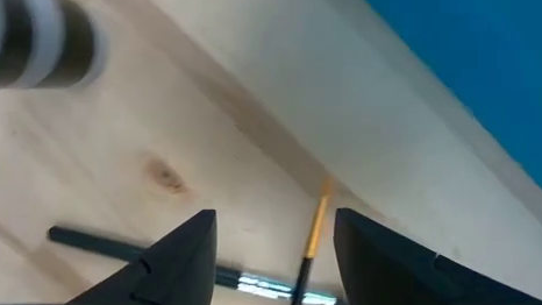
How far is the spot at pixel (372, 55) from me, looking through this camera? Estimated at 5.8 inches.
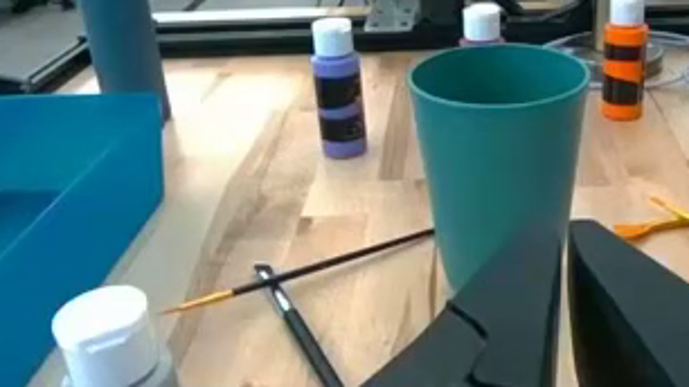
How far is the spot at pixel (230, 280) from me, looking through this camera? Estimated at 17.3 inches.
